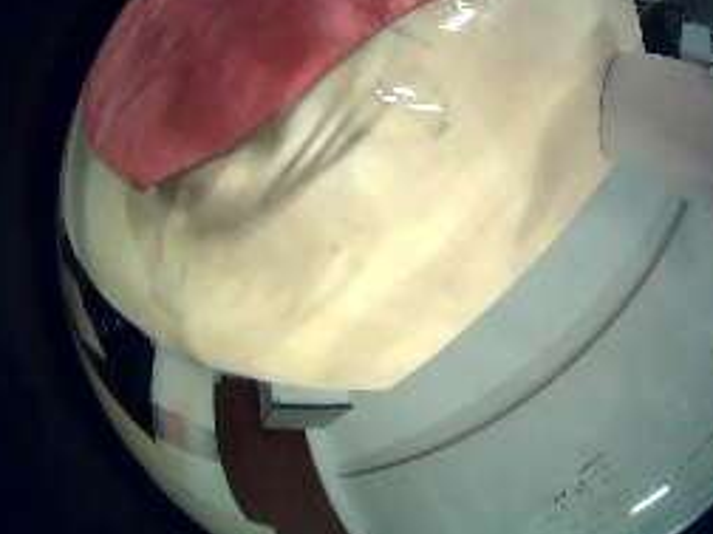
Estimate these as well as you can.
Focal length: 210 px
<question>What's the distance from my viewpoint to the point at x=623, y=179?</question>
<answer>around 11.1 inches</answer>
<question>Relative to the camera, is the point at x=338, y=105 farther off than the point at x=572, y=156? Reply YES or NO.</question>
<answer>NO</answer>
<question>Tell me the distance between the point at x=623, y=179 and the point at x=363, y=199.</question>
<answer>around 35.9 inches</answer>
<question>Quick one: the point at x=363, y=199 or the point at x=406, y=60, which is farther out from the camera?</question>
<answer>the point at x=363, y=199</answer>
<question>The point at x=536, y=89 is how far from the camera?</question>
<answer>around 3.4 inches</answer>
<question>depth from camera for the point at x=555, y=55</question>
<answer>around 2.4 inches</answer>
